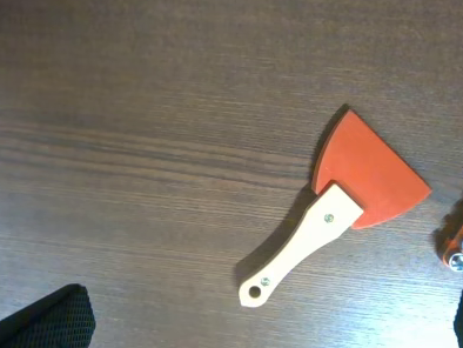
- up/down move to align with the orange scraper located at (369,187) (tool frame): Down by 7.7 cm.
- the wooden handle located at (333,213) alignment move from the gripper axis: Right by 5.0 cm, then down by 9.5 cm.
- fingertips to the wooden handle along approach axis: 19.6 cm.
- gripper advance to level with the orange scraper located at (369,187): 20.9 cm.
